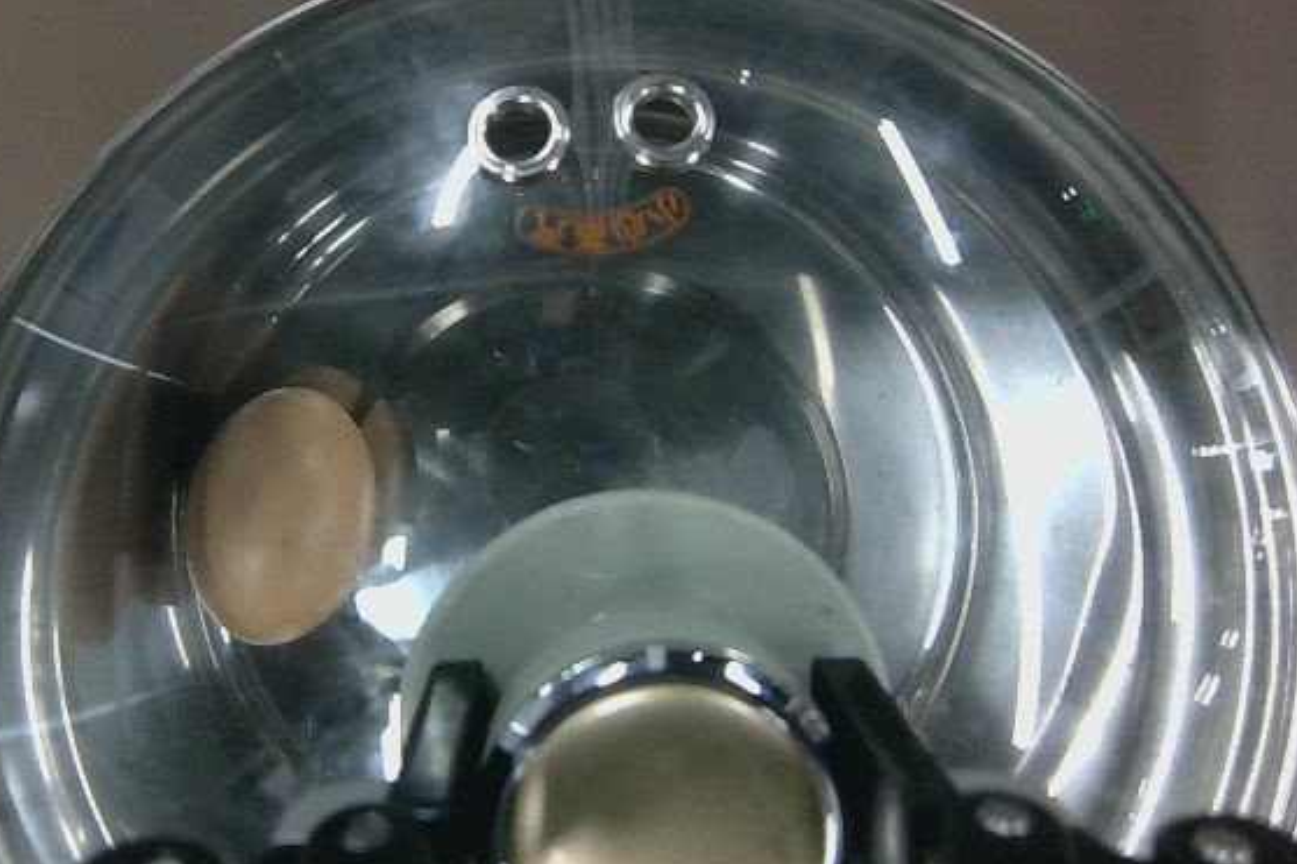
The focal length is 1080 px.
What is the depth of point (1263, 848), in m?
0.100
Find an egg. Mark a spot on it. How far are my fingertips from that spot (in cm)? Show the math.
Where the fingertips would meet: at (648, 726), depth: about 16.0 cm
Egg: at (278, 515), depth: about 23.7 cm
Forward = object depth - fingertip depth = 23.7 - 16.0 = 7.7 cm
Right of the fingertips: about -7.6 cm
Down from the fingertips: about -1.7 cm
Total distance = sqrt(forward^2 + right^2 + down^2) = sqrt(7.7^2 + (-7.6)^2 + (-1.7)^2) = 11.0 cm
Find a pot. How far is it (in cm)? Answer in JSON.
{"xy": [725, 222], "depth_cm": 25.6}
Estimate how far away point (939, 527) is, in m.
0.267
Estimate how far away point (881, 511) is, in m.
0.273
